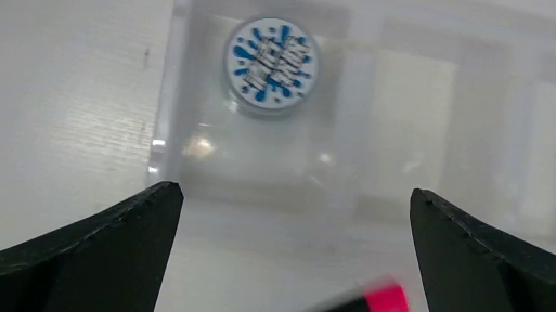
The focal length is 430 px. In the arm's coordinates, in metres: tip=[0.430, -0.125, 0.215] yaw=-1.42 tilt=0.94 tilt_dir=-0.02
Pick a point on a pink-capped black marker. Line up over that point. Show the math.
Pink-capped black marker: pixel (380, 306)
Spot straight below the gripper: (247, 178)
Error right in the picture ~ 0.109 m
Error up in the picture ~ -0.104 m
Picture right, in the arm's axes = (cos(yaw), sin(yaw)) = (cos(-1.42), sin(-1.42)) = (0.150, -0.989)
Picture up, in the arm's axes = (-sin(yaw), cos(yaw)) = (0.989, 0.150)
Move = error right * picture right + error up * picture up = 0.109 * (0.150, -0.989) + (-0.104) * (0.989, 0.150) = (-0.087, -0.123) m
Target = tip + move = (0.430, -0.125) + (-0.087, -0.123) = (0.343, -0.248) m
Length of the move = sqrt((-0.087)**2 + (-0.123)**2) = 0.151 m
Lined up before moving (within 0.02 m)? 0.151 >= 0.02, so no
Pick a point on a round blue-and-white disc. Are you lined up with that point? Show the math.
Round blue-and-white disc: pixel (272, 56)
Spot straight below the gripper: (247, 178)
Error right in the picture ~ 0.009 m
Error up in the picture ~ 0.080 m
Picture right, in the arm's axes = (cos(yaw), sin(yaw)) = (cos(-1.42), sin(-1.42)) = (0.150, -0.989)
Picture up, in the arm's axes = (-sin(yaw), cos(yaw)) = (0.989, 0.150)
Move = error right * picture right + error up * picture up = 0.009 * (0.150, -0.989) + 0.080 * (0.989, 0.150) = (0.080, 0.003) m
Target = tip + move = (0.430, -0.125) + (0.080, 0.003) = (0.510, -0.122) m
Length of the move = sqrt(0.080**2 + 0.003**2) = 0.080 m
Lined up (within 0.02 m)? 0.080 >= 0.02, so no
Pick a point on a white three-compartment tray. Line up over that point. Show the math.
White three-compartment tray: pixel (528, 127)
Spot straight below the gripper: (247, 178)
Error right in the picture ~ 0.189 m
Error up in the picture ~ 0.039 m
Picture right, in the arm's axes = (cos(yaw), sin(yaw)) = (cos(-1.42), sin(-1.42)) = (0.150, -0.989)
Picture up, in the arm's axes = (-sin(yaw), cos(yaw)) = (0.989, 0.150)
Move = error right * picture right + error up * picture up = 0.189 * (0.150, -0.989) + 0.039 * (0.989, 0.150) = (0.067, -0.181) m
Target = tip + move = (0.430, -0.125) + (0.067, -0.181) = (0.497, -0.306) m
Length of the move = sqrt(0.067**2 + (-0.181)**2) = 0.193 m
Lined up before moving (within 0.02 m)? 0.193 >= 0.02, so no
